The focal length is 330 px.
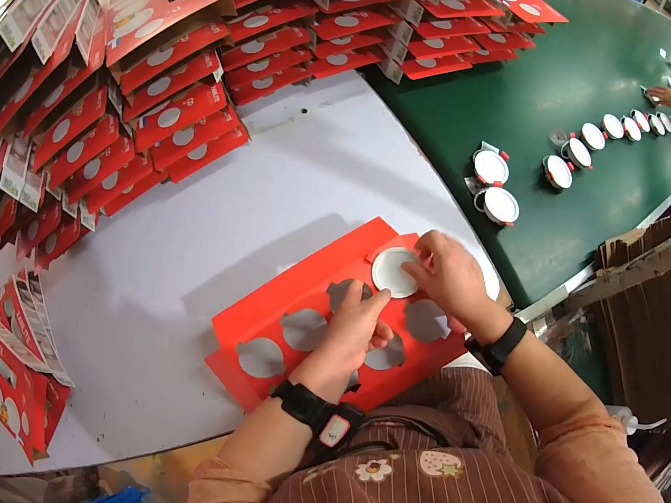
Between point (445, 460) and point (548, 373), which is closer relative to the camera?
point (445, 460)

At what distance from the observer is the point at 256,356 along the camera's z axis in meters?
0.492

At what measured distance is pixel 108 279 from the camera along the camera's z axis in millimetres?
594

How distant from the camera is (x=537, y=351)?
31.8 centimetres

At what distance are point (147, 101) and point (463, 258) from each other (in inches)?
21.16

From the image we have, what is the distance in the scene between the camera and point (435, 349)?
445 mm

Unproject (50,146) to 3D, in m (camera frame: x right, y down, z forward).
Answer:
(-0.459, -0.182, 0.353)

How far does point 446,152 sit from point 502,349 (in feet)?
1.379

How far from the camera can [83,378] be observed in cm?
49.9

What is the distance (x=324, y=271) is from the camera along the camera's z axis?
1.542ft

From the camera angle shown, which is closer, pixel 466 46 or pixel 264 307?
pixel 264 307

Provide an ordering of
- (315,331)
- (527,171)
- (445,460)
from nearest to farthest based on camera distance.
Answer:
(445,460) < (315,331) < (527,171)

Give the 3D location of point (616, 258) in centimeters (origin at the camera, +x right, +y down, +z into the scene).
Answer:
(54.9, 0.2, 45.4)

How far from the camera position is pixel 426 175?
23.36 inches

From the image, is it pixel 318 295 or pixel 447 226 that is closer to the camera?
pixel 318 295

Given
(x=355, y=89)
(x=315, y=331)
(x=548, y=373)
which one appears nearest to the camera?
(x=548, y=373)

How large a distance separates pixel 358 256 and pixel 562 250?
1.373ft

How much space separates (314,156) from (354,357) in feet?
1.372

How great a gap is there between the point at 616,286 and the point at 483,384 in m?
0.286

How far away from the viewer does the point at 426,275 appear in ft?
1.369

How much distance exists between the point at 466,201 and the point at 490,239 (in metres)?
0.083

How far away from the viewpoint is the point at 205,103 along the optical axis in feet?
1.564

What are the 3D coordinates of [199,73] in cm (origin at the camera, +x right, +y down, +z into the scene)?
(-20.9, -28.5, 42.3)
